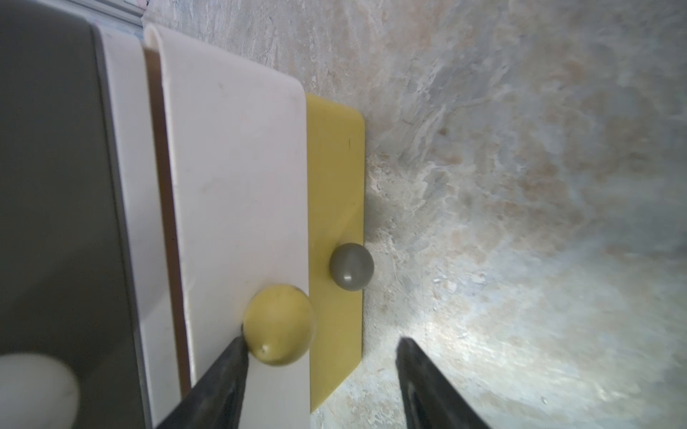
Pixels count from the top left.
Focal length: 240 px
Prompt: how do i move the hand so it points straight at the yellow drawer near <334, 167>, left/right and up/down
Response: 2 millimeters right, then 46 millimeters up

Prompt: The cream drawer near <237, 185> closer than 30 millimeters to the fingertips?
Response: No

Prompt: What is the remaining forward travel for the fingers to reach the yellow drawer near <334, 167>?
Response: ~80 millimeters

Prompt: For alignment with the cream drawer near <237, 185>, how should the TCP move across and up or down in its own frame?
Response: 34 millimeters left, then 57 millimeters up

